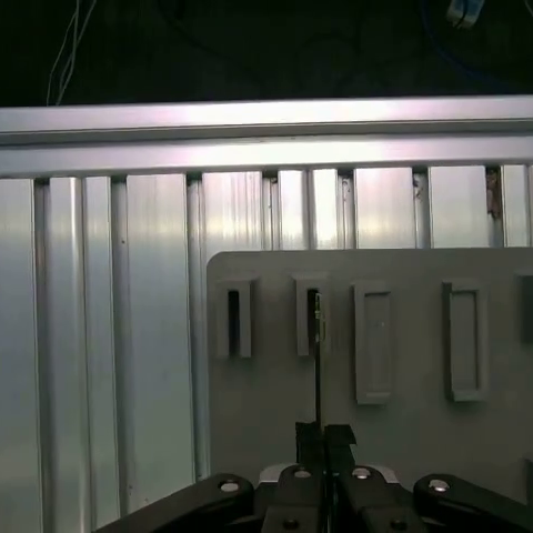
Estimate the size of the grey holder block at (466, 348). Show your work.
Real span ≈ 5.9 cm
Edges: (465, 280), (467, 401)
Apparent span = √((467 - 465)² + (401 - 280)²) = 121 px
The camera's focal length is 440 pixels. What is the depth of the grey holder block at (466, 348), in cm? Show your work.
Depth = focal length × real span / apparent span = 440 × 5.9 / 121 = 21.5 cm
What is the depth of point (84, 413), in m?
0.228
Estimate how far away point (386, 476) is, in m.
0.115
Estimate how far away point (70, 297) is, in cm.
22.9
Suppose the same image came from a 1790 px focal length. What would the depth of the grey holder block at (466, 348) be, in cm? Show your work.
Depth = focal length × real span / apparent span = 1790 × 5.9 / 121 = 87.3 cm
